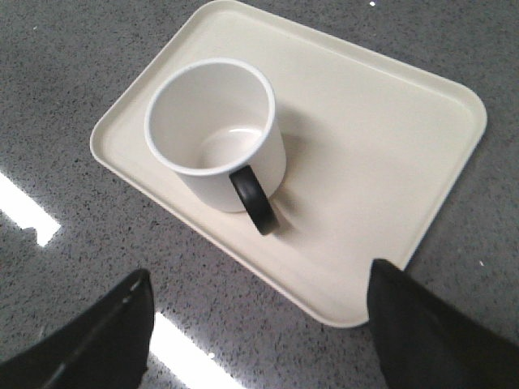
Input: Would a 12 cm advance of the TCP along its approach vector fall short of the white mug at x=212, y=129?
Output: yes
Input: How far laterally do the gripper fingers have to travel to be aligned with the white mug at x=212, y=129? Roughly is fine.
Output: left: 4 cm
